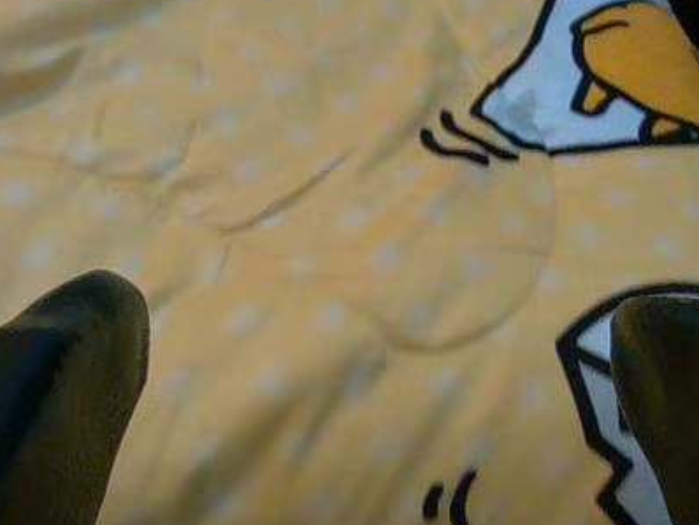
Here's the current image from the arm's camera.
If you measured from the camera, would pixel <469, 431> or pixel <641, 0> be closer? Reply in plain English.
It's pixel <469, 431>.
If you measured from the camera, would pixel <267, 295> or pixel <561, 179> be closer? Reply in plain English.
It's pixel <267, 295>.
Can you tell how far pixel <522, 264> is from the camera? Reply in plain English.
Pixel <522, 264> sits about 26.4 cm away.
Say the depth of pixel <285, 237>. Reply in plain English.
Somewhere near 25.4 cm.
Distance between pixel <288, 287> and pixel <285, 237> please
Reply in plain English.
approx 2.0 cm
